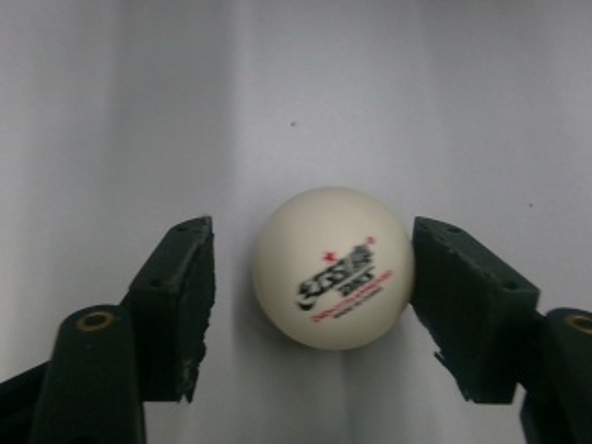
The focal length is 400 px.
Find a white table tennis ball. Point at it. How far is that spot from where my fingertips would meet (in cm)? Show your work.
Where the fingertips would meet: at (314, 245), depth: about 11.2 cm
White table tennis ball: at (333, 263), depth: about 9.2 cm
Forward = object depth - fingertip depth = 9.2 - 11.2 = -2.0 cm
Right of the fingertips: about 0.3 cm
Down from the fingertips: about 0.3 cm
Straight-line distance = sqrt(forward^2 + right^2 + down^2) = sqrt((-2.0)^2 + 0.3^2 + 0.3^2) = 2.0 cm
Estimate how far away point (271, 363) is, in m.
0.116
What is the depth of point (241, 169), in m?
0.131
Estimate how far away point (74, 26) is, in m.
0.149
